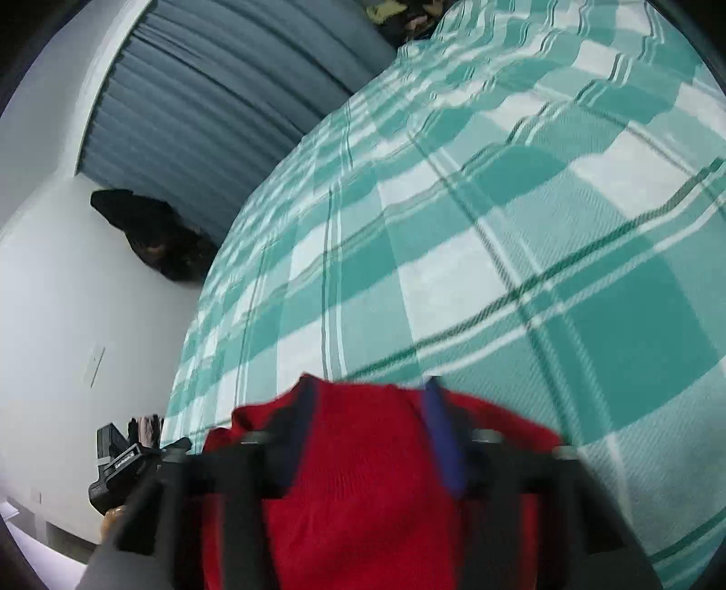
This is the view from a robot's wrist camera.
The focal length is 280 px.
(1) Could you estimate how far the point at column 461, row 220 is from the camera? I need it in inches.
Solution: ~8.1 in
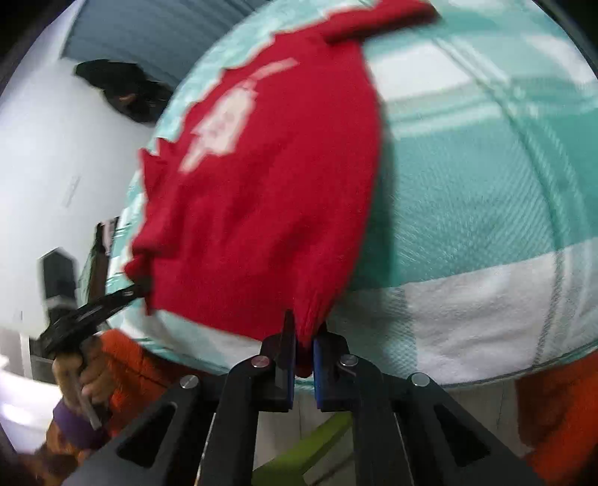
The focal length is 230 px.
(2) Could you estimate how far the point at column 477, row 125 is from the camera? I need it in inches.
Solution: ~2.8 in
